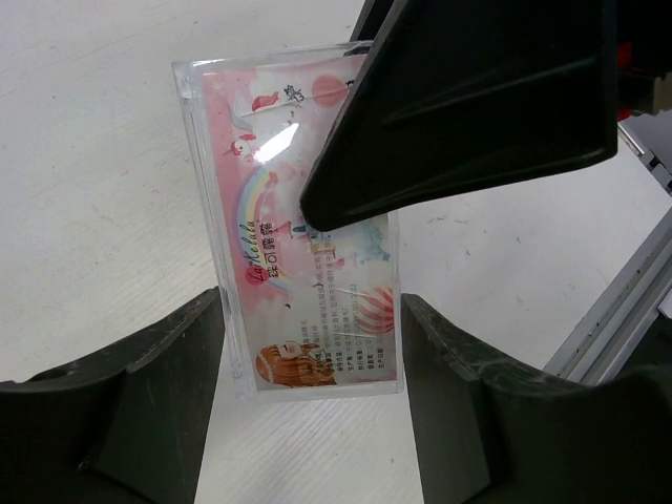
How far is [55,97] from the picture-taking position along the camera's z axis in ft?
0.878

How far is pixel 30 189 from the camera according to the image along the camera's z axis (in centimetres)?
25.0

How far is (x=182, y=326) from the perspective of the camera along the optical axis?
0.108 meters

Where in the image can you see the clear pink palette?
(275, 275)

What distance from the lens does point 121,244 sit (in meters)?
0.257

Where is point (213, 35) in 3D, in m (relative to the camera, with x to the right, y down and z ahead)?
(-0.087, -0.168, 0.311)

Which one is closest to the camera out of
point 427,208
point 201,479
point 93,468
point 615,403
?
point 615,403

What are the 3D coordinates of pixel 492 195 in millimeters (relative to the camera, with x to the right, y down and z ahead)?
(139, -51, 345)

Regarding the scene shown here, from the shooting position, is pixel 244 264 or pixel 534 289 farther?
pixel 534 289

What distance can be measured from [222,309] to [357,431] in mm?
169

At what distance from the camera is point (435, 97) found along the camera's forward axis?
0.101 m

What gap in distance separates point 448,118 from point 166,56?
0.267 m

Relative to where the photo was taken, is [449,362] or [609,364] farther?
[609,364]

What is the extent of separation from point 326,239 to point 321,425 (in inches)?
6.80

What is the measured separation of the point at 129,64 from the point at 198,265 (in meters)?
0.153

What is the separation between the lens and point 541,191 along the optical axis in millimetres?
362

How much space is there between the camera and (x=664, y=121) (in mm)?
420

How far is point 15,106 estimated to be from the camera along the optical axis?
0.260 m
